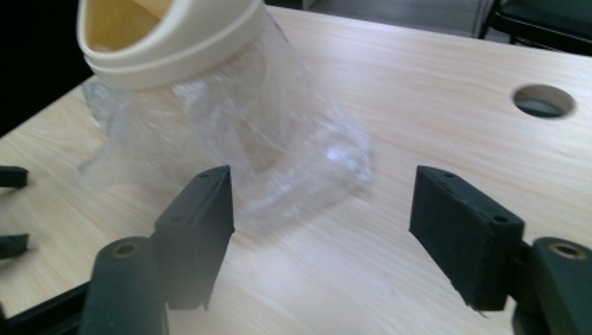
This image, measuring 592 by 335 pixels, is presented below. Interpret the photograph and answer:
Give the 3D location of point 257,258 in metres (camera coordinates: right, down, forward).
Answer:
(-0.030, 0.073, 0.241)

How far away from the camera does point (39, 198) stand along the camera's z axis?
324 mm

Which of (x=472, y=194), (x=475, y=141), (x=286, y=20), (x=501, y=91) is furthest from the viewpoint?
(x=286, y=20)

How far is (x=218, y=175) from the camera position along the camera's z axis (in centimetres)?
9.4

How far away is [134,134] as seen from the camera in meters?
0.226

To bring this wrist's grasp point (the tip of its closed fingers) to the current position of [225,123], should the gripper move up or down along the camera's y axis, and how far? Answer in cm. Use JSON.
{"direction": "up", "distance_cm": 3.9}

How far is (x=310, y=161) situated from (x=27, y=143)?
37.5 centimetres

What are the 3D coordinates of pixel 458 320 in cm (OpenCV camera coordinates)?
(10.5, 9.8, 19.3)

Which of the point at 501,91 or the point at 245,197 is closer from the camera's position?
the point at 245,197

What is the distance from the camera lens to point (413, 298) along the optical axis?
0.205 metres

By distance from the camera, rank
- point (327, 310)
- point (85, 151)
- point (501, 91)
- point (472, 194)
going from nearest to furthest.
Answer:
point (472, 194) < point (327, 310) < point (501, 91) < point (85, 151)

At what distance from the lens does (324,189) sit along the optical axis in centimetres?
25.0

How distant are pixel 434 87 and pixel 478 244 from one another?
0.964 feet

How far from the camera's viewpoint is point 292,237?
9.70 inches

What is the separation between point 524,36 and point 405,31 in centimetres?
62.2

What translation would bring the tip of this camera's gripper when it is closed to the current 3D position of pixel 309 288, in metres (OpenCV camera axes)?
(0.001, 0.082, 0.108)

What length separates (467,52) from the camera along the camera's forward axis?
1.149 ft

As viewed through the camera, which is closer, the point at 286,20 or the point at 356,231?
the point at 356,231

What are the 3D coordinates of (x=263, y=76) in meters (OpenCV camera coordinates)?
(-0.024, -0.069, 0.230)

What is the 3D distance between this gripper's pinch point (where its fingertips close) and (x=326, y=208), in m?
0.147

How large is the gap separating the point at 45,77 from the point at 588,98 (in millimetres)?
1339

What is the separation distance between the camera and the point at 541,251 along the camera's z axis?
62 mm

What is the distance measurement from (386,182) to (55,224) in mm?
322

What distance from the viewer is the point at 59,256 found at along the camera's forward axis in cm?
27.6

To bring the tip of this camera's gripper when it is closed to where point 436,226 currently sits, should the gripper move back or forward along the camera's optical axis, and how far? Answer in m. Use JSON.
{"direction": "back", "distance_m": 0.025}

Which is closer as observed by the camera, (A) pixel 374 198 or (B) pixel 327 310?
(B) pixel 327 310

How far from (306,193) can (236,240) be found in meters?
0.071
